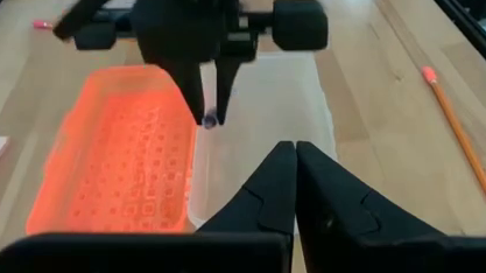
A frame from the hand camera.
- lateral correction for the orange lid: Left.
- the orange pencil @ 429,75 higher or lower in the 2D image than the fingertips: Higher.
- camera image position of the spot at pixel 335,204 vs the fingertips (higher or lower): Lower.
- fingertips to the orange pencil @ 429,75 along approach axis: 350 millimeters.
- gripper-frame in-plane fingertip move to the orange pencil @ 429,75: Right: 197 millimeters, down: 79 millimeters.
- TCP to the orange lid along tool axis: 243 millimeters.
